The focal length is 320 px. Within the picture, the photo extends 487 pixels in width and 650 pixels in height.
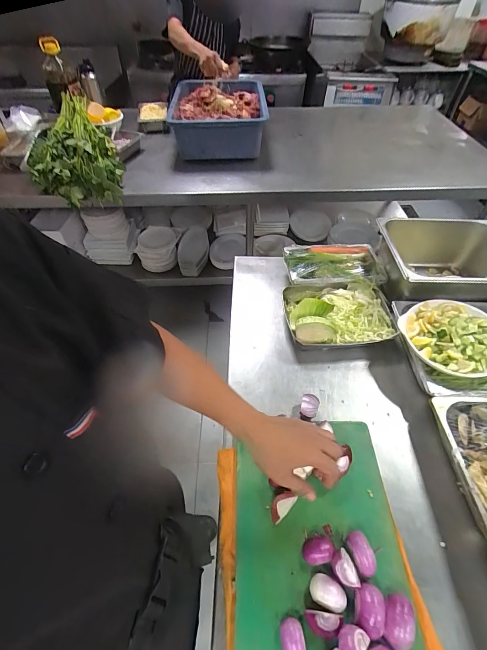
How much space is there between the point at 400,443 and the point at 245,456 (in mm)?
305

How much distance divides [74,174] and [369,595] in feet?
4.632

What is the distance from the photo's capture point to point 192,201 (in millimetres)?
1328

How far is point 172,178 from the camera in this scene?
1.359 meters

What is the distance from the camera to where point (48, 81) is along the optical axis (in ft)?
5.412

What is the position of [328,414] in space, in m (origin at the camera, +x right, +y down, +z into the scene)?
(0.175, 0.184, 0.661)

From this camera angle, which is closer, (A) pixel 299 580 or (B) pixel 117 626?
(B) pixel 117 626

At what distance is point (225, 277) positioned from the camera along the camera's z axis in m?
1.714

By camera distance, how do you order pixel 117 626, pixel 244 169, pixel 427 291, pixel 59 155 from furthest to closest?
pixel 244 169, pixel 59 155, pixel 427 291, pixel 117 626

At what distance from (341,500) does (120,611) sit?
37.7 centimetres

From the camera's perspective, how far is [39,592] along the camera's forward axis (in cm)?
21.4

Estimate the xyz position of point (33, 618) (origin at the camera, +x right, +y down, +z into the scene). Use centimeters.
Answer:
(-13.8, 19.2, 21.1)

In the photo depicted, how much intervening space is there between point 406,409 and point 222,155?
1.279 metres

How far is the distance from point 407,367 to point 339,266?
0.299 m

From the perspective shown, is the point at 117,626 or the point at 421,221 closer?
the point at 117,626

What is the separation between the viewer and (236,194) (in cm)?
127.8

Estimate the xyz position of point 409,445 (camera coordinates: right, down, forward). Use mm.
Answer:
(322, 235, 625)

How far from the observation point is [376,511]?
531 mm

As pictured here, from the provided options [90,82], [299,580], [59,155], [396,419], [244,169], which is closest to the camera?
[299,580]

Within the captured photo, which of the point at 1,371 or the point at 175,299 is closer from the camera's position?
the point at 1,371

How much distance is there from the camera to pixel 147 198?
130.4 cm

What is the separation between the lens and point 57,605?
22.5cm

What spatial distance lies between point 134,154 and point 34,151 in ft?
1.323
